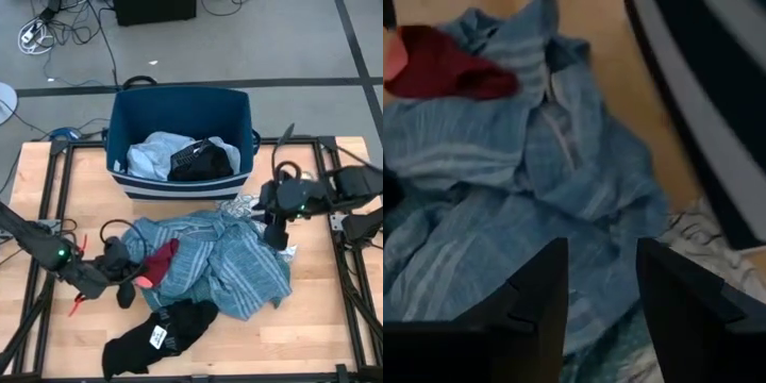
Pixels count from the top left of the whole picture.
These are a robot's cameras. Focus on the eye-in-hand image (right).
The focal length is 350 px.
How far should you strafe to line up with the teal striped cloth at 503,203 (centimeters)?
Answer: Left by 6.0 cm
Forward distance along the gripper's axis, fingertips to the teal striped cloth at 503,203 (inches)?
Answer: 5.6 in
